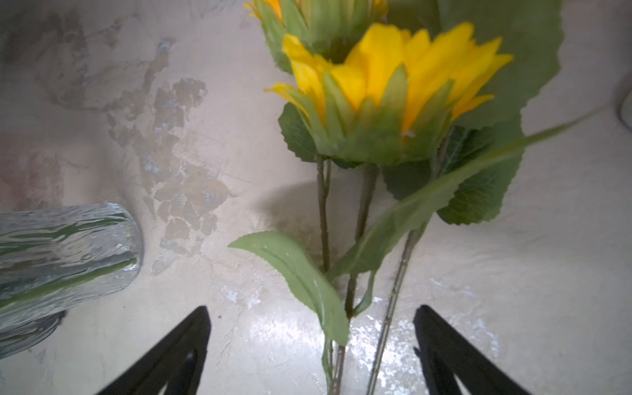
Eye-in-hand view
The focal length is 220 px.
With respect to the gripper, is the stem @ (x=367, y=198) located on the left or on the right? Use a full sentence.
Answer:
Relative to the gripper, the stem @ (x=367, y=198) is on the right.
To line the tool tip up with the stem @ (x=367, y=198), do you move up or down in the image? Use a full sentence.
Answer:
In image space, the end effector points at the stem @ (x=367, y=198) after moving up.
How much approach distance remains between the fingertips and the big leaf @ (x=326, y=306)? Use a full sentence.
Answer:
The big leaf @ (x=326, y=306) lies ahead of the gripper tips, along the gripper axis, by 18 millimeters.
The big leaf @ (x=326, y=306), left or right of the fingertips, and how much? Use a full sentence.
Answer:
Relative to the jaws, the side-to-side position of the big leaf @ (x=326, y=306) is 6 millimeters right.
